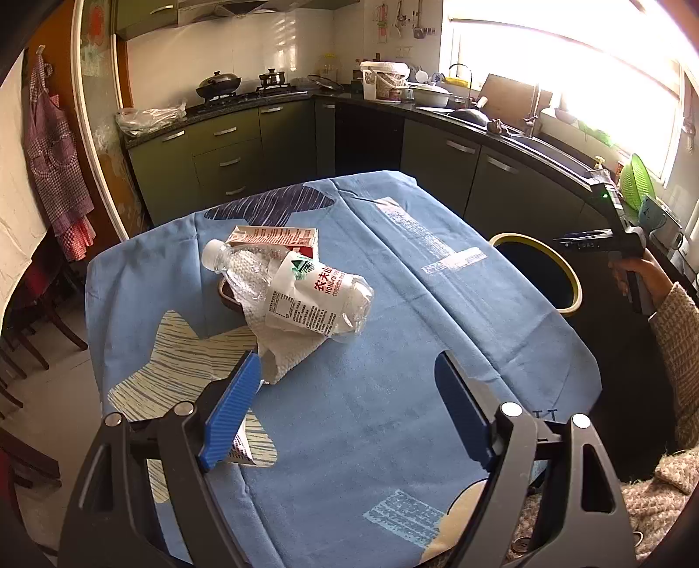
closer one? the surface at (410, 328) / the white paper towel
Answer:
It looks like the white paper towel is nearer.
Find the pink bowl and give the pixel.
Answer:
This image doesn't seem to have a pink bowl in it.
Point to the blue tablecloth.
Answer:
(393, 350)
